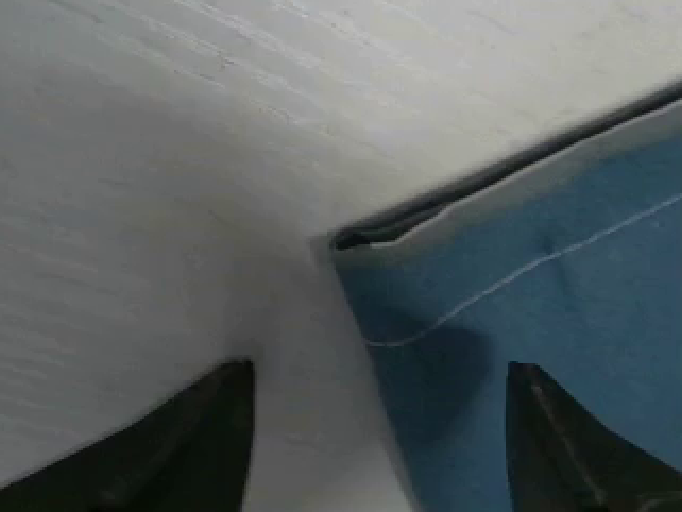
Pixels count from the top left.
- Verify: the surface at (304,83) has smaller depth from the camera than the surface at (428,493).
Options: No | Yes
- Yes
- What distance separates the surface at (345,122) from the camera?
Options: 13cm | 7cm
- 13cm
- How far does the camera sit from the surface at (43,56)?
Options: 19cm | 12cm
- 12cm
